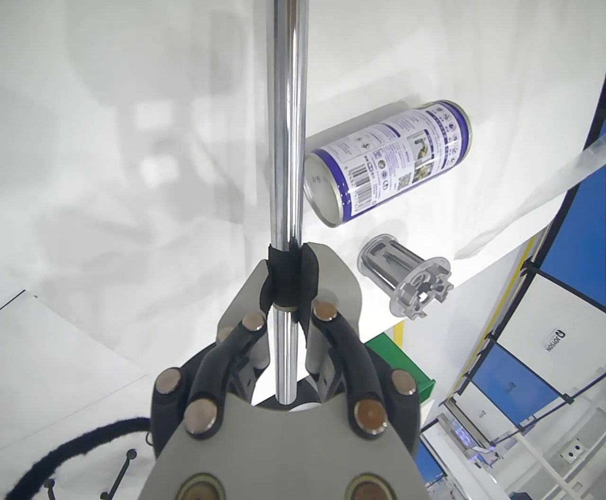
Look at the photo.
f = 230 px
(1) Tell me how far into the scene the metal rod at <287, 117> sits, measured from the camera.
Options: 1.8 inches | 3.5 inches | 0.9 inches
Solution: 3.5 inches
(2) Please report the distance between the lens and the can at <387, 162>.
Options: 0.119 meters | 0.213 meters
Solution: 0.119 meters
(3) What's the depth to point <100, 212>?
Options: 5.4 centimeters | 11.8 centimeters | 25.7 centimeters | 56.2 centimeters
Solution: 11.8 centimeters
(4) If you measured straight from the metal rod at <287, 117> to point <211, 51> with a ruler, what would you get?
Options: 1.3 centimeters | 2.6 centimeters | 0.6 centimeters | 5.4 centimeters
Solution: 5.4 centimeters
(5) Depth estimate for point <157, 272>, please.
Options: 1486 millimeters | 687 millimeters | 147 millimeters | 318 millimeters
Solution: 147 millimeters
